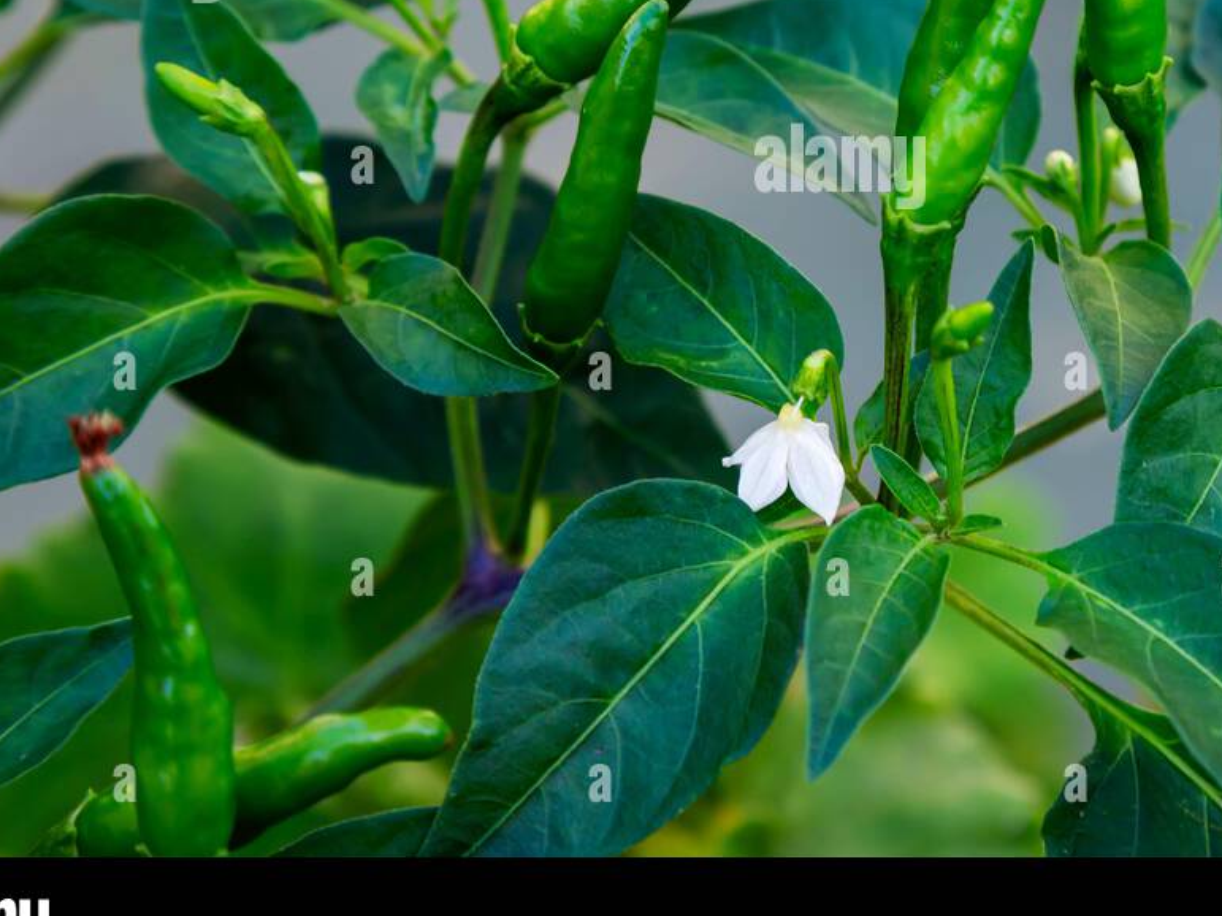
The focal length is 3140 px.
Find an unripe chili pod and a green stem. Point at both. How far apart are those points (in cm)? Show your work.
Unripe chili pod: at (162, 664), depth ≈ 32.0 cm
Green stem: at (1094, 701), depth ≈ 34.1 cm
Difference across the image ≈ 9.7 cm
Depth difference = 34.1 - 32.0 = 2.1 cm
Total distance = √(difference across the image² + depth difference²) = √(9.7² + 2.1²) = 9.9 cm
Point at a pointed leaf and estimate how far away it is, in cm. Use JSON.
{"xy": [626, 674], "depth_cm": 31.8}
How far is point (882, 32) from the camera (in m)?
0.38
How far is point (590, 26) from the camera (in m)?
0.33
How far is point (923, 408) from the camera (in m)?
0.34
